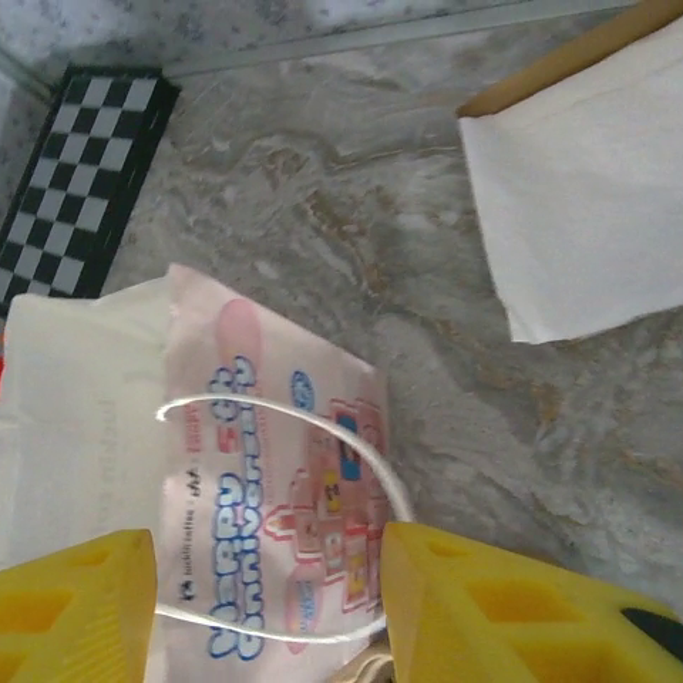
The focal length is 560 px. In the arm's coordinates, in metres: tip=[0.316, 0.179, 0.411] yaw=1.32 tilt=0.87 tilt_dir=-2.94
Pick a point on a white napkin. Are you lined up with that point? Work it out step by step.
White napkin: at (594, 174)
Where the gripper would land if lowered straight down: (505, 523)
Gap right in the picture ≈ 0.104 m
Gap up in the picture ≈ 0.252 m
Picture right, in the arm's axes = (cos(yaw), sin(yaw)) = (cos(1.32), sin(1.32)) = (0.248, 0.969)
Picture up, in the arm's axes = (-sin(yaw), cos(yaw)) = (-0.969, 0.248)
Move = gap right × picture right + gap up × picture up = 0.104 × (0.248, 0.969) + 0.252 × (-0.969, 0.248) = (-0.218, 0.163) m
Target = tip + move = (0.316, 0.179) + (-0.218, 0.163) = (0.098, 0.342) m
Distance to move = √((-0.218)² + 0.163²) = 0.272 m
Lined up (within 0.02 m)? 0.272 ≥ 0.02, so no
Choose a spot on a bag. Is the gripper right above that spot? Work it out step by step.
Bag: at (265, 512)
Where the gripper would land if lowered straight down: (505, 523)
Gap right in the picture ≈ -0.089 m
Gap up in the picture ≈ 0.009 m
Picture right, in the arm's axes = (cos(yaw), sin(yaw)) = (cos(1.32), sin(1.32)) = (0.248, 0.969)
Picture up, in the arm's axes = (-sin(yaw), cos(yaw)) = (-0.969, 0.248)
Move = gap right × picture right + gap up × picture up = -0.089 × (0.248, 0.969) + 0.009 × (-0.969, 0.248) = (-0.031, -0.084) m
Target = tip + move = (0.316, 0.179) + (-0.031, -0.084) = (0.285, 0.095) m
Distance to move = √((-0.031)² + (-0.084)²) = 0.090 m
Lined up (within 0.02 m)? 0.090 ≥ 0.02, so no
